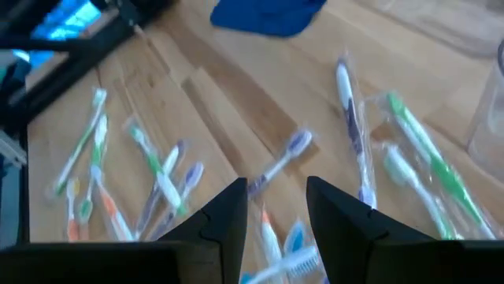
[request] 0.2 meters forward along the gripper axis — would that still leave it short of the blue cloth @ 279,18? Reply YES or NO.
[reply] YES
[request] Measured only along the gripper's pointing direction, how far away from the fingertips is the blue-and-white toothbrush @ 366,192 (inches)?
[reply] 3.7 inches
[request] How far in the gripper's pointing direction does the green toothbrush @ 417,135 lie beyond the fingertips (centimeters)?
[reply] 11.8 centimeters
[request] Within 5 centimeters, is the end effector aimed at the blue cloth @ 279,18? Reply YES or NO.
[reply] NO
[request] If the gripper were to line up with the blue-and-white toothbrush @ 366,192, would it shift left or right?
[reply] right
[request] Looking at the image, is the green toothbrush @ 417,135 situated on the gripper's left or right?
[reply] right
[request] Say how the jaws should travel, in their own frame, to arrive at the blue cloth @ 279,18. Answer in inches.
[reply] 0.8 inches right, then 3.6 inches up, then 12.2 inches forward
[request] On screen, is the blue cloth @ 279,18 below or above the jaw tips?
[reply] above
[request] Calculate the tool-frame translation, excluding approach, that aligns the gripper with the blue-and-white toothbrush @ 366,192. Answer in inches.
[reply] 3.3 inches right, then 2.5 inches down
